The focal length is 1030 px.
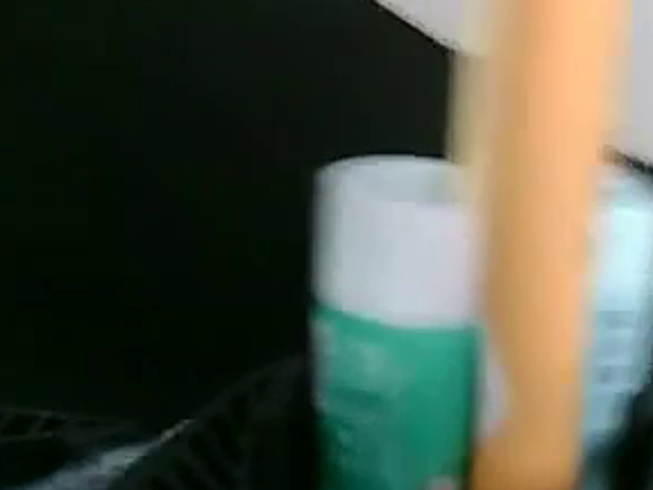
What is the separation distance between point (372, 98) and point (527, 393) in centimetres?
44.4

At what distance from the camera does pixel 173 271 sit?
46.5 centimetres

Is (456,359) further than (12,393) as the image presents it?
No

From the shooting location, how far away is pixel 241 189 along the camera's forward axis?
497 mm

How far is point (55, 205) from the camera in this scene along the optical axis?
0.49 metres

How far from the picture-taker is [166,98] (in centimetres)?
54.2

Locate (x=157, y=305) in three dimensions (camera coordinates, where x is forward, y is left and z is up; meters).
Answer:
(0.452, 0.073, -0.026)

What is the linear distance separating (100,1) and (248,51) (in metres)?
0.10

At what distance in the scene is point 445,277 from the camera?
10.5 centimetres

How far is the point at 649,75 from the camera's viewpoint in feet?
1.59

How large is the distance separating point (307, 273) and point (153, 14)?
210 mm

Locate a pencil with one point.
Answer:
(540,148)

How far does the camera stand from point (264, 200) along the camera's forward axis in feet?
1.61

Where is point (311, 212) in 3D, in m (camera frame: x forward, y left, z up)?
(0.487, 0.007, 0.016)

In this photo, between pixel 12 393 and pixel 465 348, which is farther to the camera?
pixel 12 393

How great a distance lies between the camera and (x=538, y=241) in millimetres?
100
